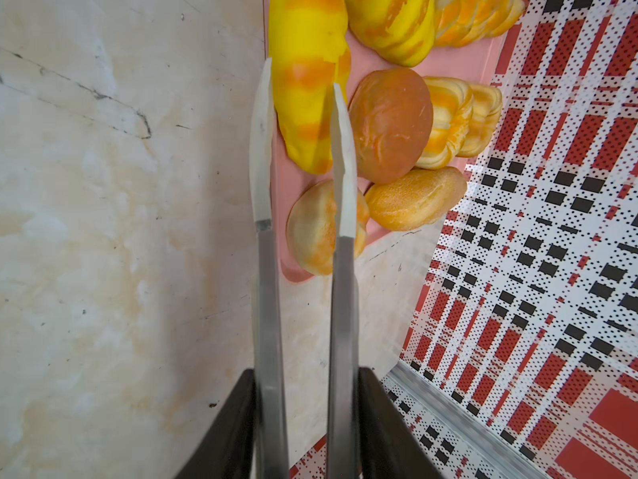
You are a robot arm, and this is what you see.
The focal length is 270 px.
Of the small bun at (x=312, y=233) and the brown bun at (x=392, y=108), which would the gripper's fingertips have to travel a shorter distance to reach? small bun
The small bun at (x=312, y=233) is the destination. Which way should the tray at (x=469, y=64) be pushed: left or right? left
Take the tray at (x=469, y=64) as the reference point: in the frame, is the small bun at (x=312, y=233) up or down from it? down
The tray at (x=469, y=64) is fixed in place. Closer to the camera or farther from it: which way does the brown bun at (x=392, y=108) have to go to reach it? farther
